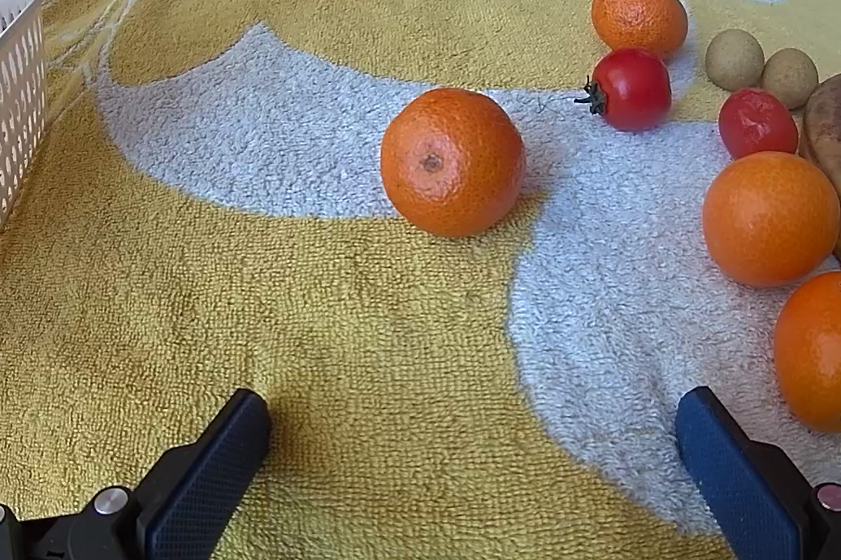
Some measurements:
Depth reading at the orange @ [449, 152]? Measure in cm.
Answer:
12.0 cm
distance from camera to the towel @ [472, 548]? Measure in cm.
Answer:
9.1 cm
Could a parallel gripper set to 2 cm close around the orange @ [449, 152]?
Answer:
no
